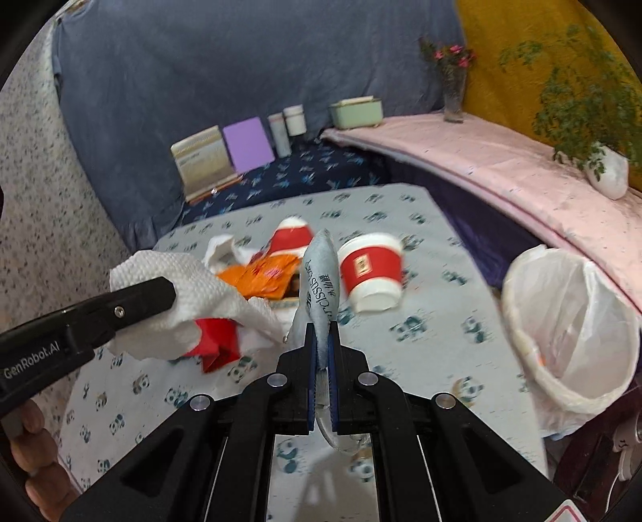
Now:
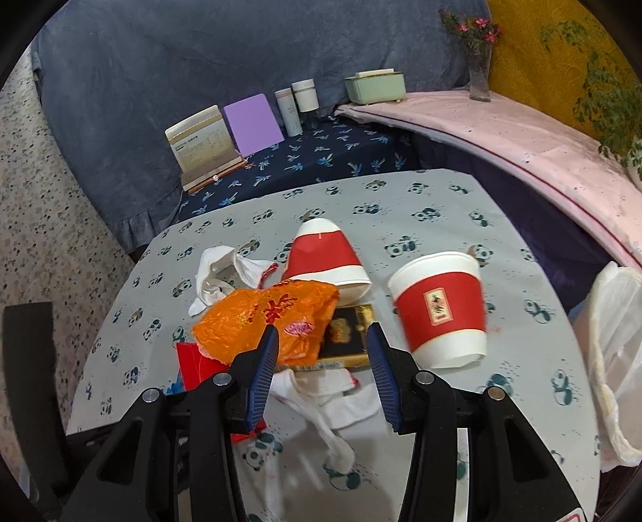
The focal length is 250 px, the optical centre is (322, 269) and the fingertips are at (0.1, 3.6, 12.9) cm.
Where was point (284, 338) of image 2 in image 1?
[262, 278]
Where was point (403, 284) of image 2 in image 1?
[343, 255]
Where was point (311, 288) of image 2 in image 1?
[282, 255]
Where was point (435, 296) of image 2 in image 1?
[360, 260]
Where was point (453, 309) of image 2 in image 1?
[372, 267]
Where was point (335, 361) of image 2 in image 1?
[294, 301]
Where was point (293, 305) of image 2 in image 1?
[269, 263]
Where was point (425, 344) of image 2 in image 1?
[352, 290]
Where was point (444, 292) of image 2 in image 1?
[367, 258]
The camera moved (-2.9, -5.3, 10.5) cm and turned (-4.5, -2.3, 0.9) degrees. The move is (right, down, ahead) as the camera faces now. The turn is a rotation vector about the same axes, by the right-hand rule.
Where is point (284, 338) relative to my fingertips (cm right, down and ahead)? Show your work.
Match in image 1: (262, 278)
Lens distortion: small
With the camera's turn undone = (262, 278) rotated by (4.5, 2.3, -0.9) degrees = (273, 259)
Shift in y = 259 − 338 = -79 px
Pixels from centre = 259 − 269 = -10 px
Depth = (focal length × move down − pixels from centre × move ahead) / shift = (250 × (-5.3) − (-10) × 10.5) / (-79) = (-1325 − (-105)) / (-79) = -1220 / (-79) = 15.4 cm
Right of the camera ≈ -2.4 cm
Down from the camera ≈ 4.4 cm
Offset = (right, down, depth) − fingertips = (-2.4, 4.4, 15.4) − (0.1, 3.6, 12.9) = (-2.5, 0.8, 2.5) cm
Between the fingers? no
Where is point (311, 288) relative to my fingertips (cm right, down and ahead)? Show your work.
Match in image 1: (282, 255)
Lens distortion: small
With the camera's turn undone = (282, 255) rotated by (4.5, 2.3, -0.9) degrees = (292, 236)
Shift in y = 236 − 288 = -52 px
Pixels from centre = 236 − 269 = -33 px
Depth = (focal length × move down − pixels from centre × move ahead) / shift = (250 × (-5.3) − (-33) × 10.5) / (-52) = (-1325 − (-346.5)) / (-52) = -978.5 / (-52) = 18.8 cm
Right of the camera = (x − centre x) × depth / focal length = (311 − 322) × 18.8 / 250 = -0.8 cm
Down from the camera = (y − centre y) × depth / focal length = (288 − 269) × 18.8 / 250 = 1.4 cm
Offset = (right, down, depth) − fingertips = (-0.8, 1.4, 18.8) − (0.1, 3.6, 12.9) = (-0.9, -2.2, 5.9) cm
Between the fingers? no
